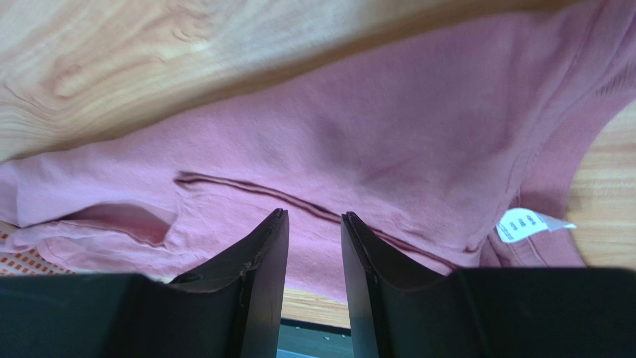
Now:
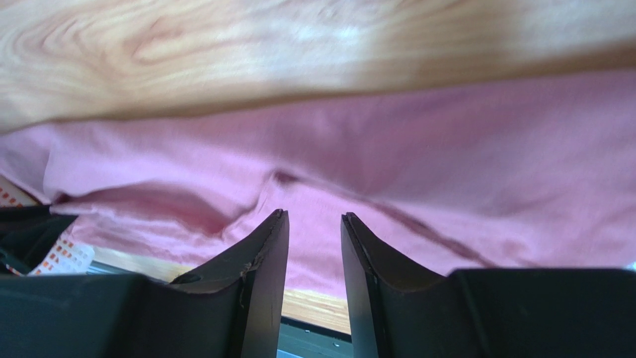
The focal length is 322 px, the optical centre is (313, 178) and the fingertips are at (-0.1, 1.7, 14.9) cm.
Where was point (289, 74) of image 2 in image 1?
[175, 90]
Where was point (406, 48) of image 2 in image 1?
[250, 52]
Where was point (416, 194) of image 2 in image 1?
[307, 180]
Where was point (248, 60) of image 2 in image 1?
[139, 83]
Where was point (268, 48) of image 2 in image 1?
[149, 70]
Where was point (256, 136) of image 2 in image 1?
[154, 148]
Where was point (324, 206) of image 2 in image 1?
[236, 203]
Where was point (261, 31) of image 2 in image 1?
[137, 57]
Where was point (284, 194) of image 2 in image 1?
[193, 196]
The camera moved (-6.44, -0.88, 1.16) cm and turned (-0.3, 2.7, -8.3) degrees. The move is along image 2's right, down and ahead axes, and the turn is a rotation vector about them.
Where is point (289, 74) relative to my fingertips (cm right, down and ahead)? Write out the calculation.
Match in image 1: (175, 90)
Lens distortion: small
With the camera's turn undone = (175, 90) rotated by (0.3, -2.7, 8.3) degrees = (171, 66)
Parallax in x = 171 - 289 = -118 px
Pixels from centre = 171 - 313 = -142 px
Depth = (focal length * move right - pixels from centre * move ahead) / parallax = (322 * (-6.44) - (-142) * 1.16) / (-118) = (-2073.68 - (-164.72)) / (-118) = -1908.96 / (-118) = 16.2 cm
Right of the camera = (x - centre x) * depth / focal length = (289 - 313) * 16.2 / 322 = -1.2 cm
Down from the camera = (y - centre y) * depth / focal length = (74 - 178) * 16.2 / 322 = -5.2 cm
From the fingertips = (right, down, depth) - fingertips = (-1.2, -5.2, 16.2) - (-0.1, 1.7, 14.9) = (-1.1, -6.9, 1.3) cm
Would the fingertips close on that exact spot? no
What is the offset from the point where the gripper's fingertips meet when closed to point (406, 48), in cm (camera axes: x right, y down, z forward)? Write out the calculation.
Match in image 1: (250, 52)
Lens distortion: small
With the camera's turn undone = (250, 52) rotated by (0.3, -2.7, 8.3) degrees = (253, 40)
Parallax in x = 253 - 406 = -153 px
Pixels from centre = 253 - 313 = -60 px
Depth = (focal length * move right - pixels from centre * move ahead) / parallax = (322 * (-6.44) - (-60) * 1.16) / (-153) = (-2073.68 - (-69.6)) / (-153) = -2004.08 / (-153) = 13.1 cm
Right of the camera = (x - centre x) * depth / focal length = (406 - 313) * 13.1 / 322 = 3.8 cm
Down from the camera = (y - centre y) * depth / focal length = (48 - 178) * 13.1 / 322 = -5.3 cm
From the fingertips = (right, down, depth) - fingertips = (3.8, -5.3, 13.1) - (-0.1, 1.7, 14.9) = (3.9, -7.0, -1.8) cm
Would the fingertips close on that exact spot? no
